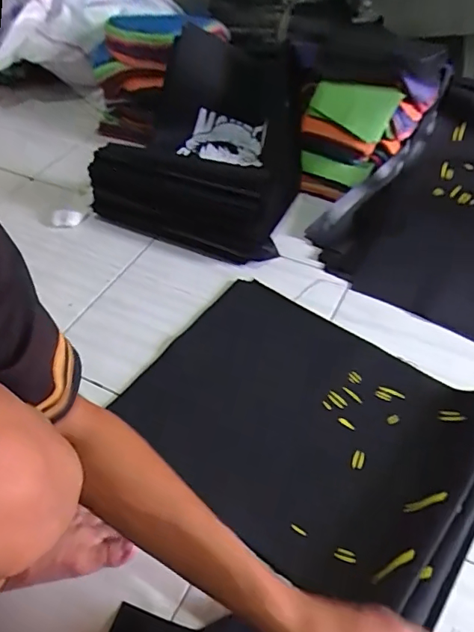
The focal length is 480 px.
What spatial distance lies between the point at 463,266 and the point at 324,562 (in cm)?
58.7

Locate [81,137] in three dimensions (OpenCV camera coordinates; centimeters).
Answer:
(-39.3, -45.2, 122.3)

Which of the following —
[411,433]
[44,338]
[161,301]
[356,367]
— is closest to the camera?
[44,338]

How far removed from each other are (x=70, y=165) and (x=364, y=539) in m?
1.038

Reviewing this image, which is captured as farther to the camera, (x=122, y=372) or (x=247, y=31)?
(x=247, y=31)

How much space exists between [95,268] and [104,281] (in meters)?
0.034

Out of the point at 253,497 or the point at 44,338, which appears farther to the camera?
the point at 253,497

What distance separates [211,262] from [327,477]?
450 millimetres

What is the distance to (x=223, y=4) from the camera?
1278 millimetres

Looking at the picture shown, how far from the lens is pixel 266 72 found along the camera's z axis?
1044 millimetres

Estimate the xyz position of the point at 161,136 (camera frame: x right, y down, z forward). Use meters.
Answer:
(-0.171, -0.409, 1.103)

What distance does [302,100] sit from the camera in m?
1.007

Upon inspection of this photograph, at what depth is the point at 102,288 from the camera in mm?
884

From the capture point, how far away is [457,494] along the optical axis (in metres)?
0.560

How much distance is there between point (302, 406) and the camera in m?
0.719

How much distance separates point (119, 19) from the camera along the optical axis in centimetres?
117.9

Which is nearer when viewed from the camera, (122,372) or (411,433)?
(411,433)

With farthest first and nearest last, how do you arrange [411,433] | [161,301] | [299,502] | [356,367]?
1. [161,301]
2. [356,367]
3. [411,433]
4. [299,502]

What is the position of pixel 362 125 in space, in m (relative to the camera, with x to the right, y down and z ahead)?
(0.245, -0.371, 0.943)

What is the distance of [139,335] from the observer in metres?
0.804

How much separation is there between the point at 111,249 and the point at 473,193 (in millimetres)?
684

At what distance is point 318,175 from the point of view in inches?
40.20

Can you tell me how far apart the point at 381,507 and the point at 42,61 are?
1337 millimetres
